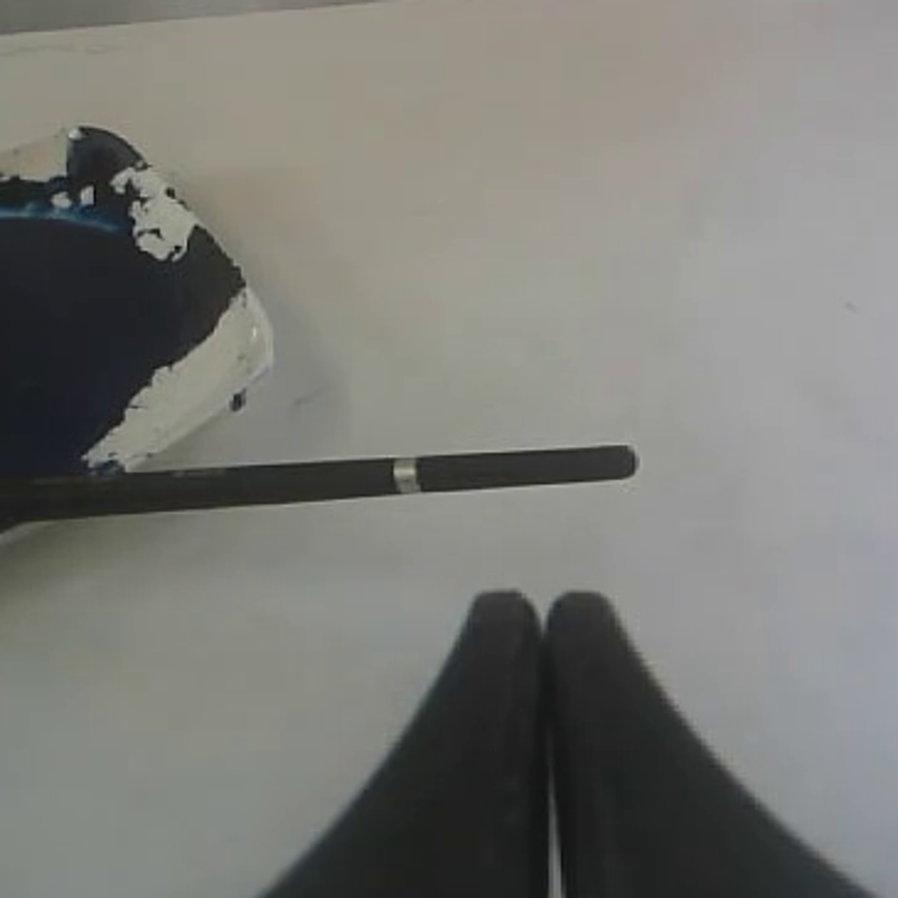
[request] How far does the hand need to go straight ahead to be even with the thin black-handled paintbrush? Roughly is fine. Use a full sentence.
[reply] In the gripper's forward direction, the gap from the tips to the thin black-handled paintbrush measures 20 cm.
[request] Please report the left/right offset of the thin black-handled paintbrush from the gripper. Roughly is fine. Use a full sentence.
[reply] Laterally, the thin black-handled paintbrush lies away from the gripper tips by 13 cm left.
